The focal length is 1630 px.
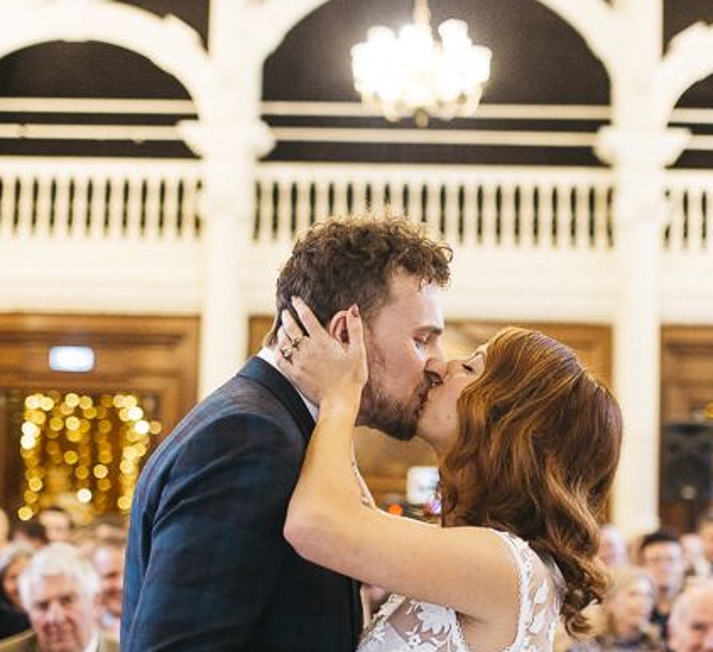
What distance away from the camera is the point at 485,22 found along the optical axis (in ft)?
44.7

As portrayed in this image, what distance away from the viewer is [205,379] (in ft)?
40.4

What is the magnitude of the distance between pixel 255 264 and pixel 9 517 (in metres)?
2.91

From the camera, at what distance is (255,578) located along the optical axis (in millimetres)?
1917

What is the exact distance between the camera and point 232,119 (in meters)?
12.2

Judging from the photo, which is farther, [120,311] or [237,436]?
[120,311]

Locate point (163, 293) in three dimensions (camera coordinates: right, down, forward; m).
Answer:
(-1.50, -0.26, 12.62)

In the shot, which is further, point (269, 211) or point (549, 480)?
point (269, 211)

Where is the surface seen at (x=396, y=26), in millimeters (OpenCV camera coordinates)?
(331, -2510, 13734)

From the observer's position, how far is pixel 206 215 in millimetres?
12262

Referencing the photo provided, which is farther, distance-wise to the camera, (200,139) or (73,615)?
(200,139)

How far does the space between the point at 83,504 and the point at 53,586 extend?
9.06 m

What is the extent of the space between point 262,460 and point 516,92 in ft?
38.6

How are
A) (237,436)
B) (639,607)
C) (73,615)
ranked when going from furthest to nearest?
1. (639,607)
2. (73,615)
3. (237,436)

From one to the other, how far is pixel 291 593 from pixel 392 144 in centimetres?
1149

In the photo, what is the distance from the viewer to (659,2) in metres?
12.6

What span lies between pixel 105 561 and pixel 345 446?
4.49m

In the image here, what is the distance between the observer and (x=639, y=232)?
12.2 meters

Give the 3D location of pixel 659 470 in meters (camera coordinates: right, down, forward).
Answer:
(2.25, 1.07, 12.09)

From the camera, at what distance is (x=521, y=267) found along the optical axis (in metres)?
12.5

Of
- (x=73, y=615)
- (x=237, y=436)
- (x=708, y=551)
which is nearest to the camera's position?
(x=237, y=436)

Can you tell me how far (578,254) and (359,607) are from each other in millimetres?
10599

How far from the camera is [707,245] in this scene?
12610 millimetres
